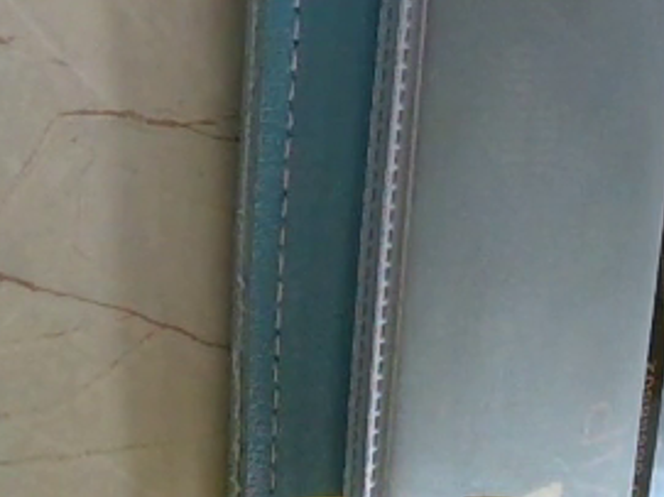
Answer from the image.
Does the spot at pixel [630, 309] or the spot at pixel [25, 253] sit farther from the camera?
spot at pixel [630, 309]
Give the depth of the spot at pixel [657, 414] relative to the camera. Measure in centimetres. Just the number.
14.1
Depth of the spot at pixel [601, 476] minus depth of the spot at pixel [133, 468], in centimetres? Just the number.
3.5
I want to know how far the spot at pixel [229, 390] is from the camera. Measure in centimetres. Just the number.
10.4
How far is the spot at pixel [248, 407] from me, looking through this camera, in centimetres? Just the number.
10.1
